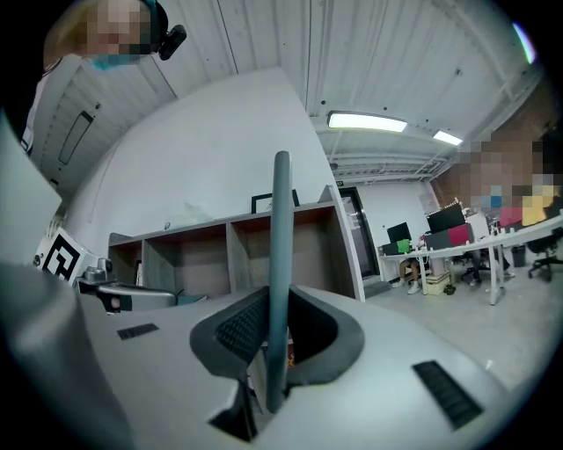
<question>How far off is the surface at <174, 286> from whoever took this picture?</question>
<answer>38 cm</answer>
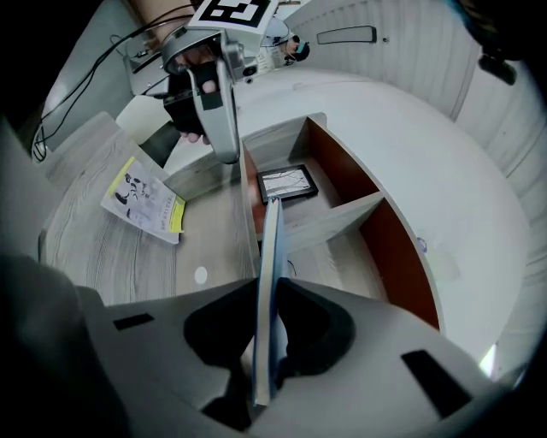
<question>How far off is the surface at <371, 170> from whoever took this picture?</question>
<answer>33 cm</answer>
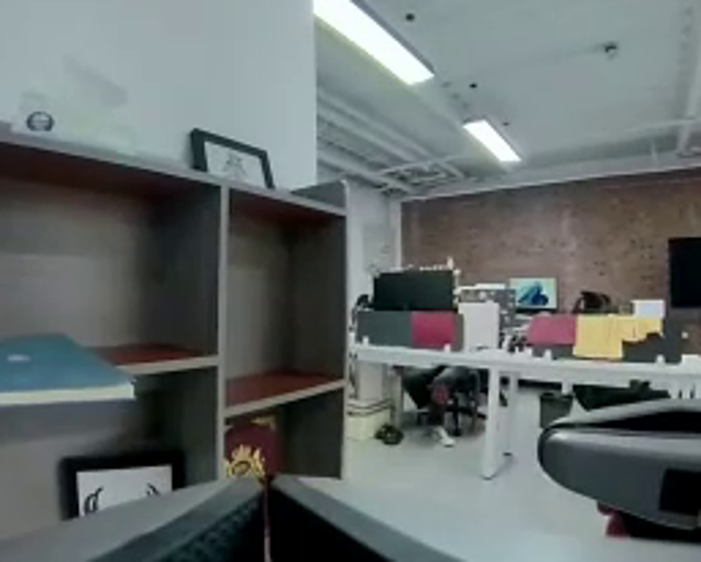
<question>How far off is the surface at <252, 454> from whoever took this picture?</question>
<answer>60 cm</answer>
